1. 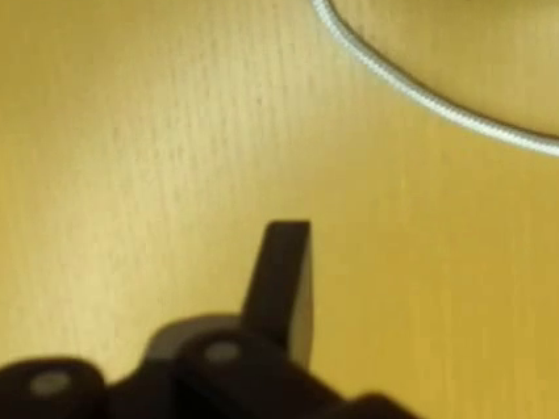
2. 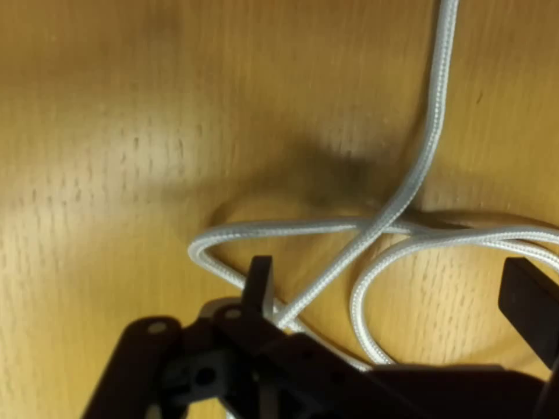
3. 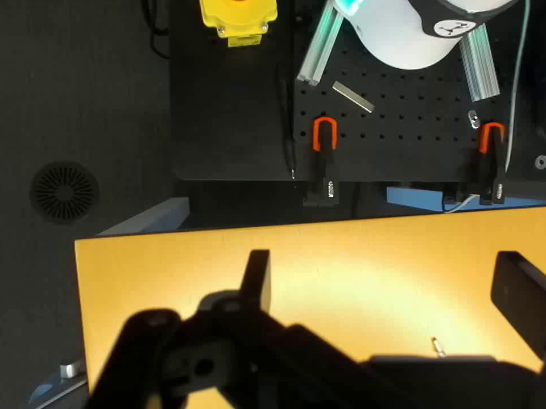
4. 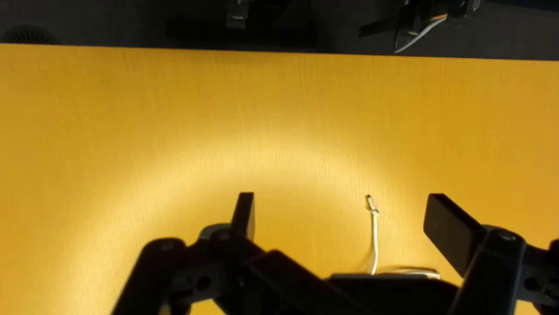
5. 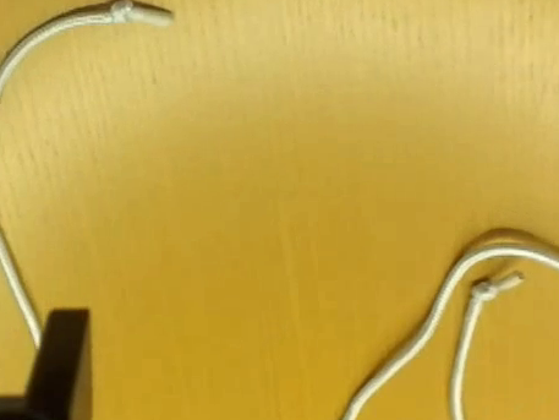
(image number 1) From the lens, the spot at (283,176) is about 37.8 centimeters away.
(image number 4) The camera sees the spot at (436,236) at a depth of 14.8 centimeters.
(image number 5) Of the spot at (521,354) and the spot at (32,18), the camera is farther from the spot at (521,354).
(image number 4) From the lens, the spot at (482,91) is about 48.3 centimeters away.
